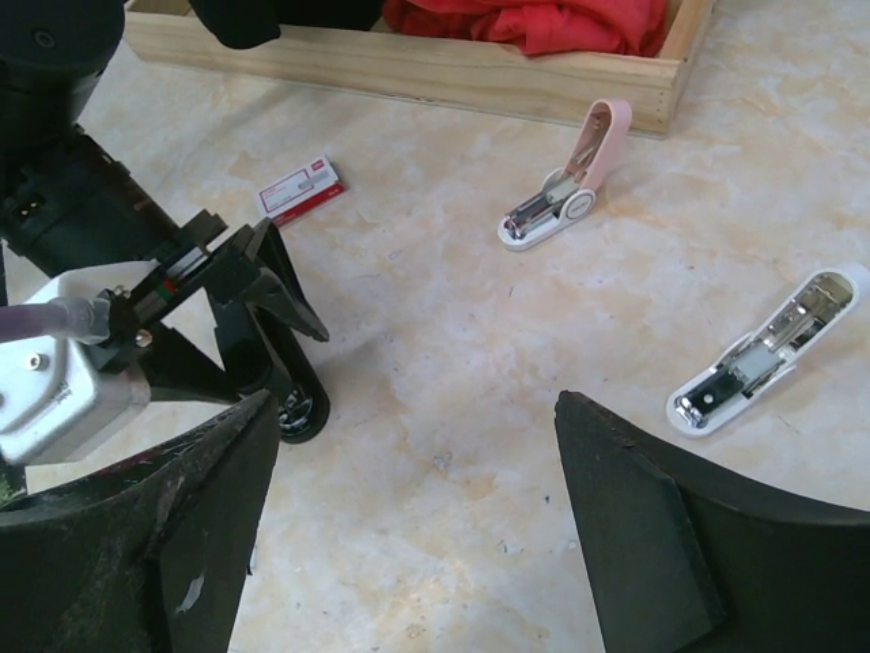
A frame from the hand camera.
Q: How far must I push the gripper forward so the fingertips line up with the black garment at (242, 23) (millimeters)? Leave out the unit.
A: 321
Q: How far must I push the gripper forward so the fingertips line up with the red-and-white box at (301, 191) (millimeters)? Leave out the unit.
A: 275
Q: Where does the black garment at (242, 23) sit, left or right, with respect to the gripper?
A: left
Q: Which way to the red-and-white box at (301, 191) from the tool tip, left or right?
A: left
